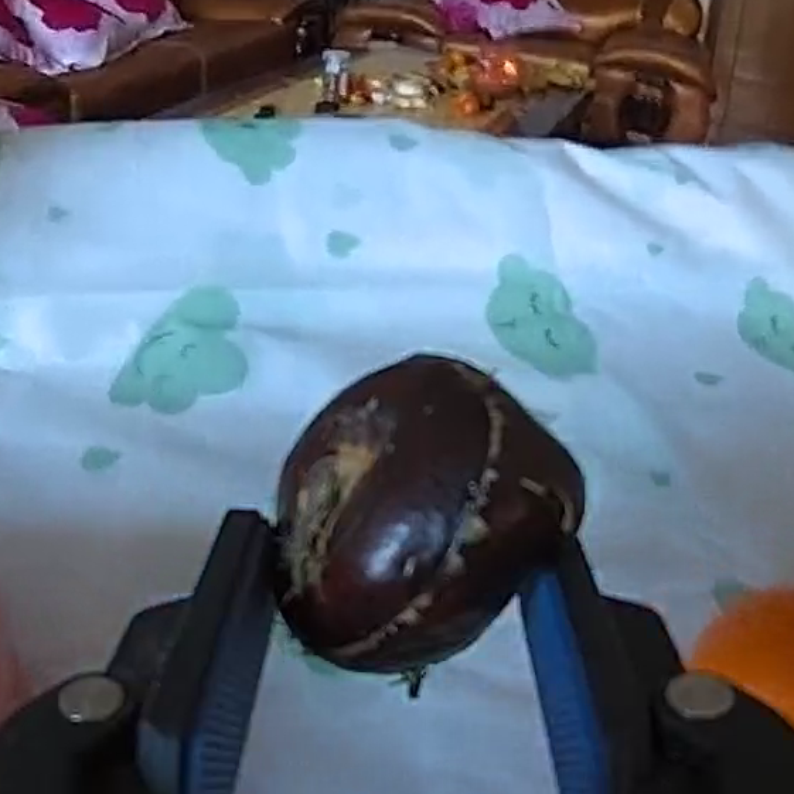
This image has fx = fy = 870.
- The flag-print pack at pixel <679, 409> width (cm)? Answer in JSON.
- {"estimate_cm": null}
- Give a pixel on the dark purple-brown fruit, and its distance along the optical axis in cm. Answer in JSON.
- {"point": [428, 510], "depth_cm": 9.8}
